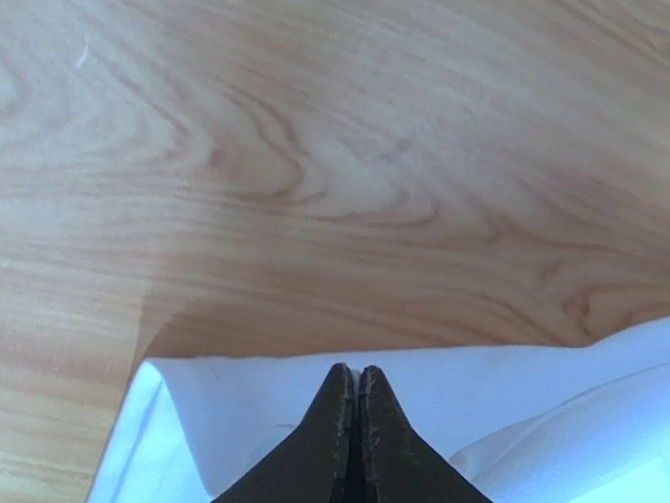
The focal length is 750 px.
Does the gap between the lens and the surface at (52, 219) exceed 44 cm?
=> No
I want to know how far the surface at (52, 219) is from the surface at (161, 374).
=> Approximately 4.9 cm
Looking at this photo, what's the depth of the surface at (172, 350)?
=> Approximately 19.9 cm
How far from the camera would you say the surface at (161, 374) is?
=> Approximately 19.8 cm
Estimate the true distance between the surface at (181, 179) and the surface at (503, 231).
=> Approximately 8.3 cm
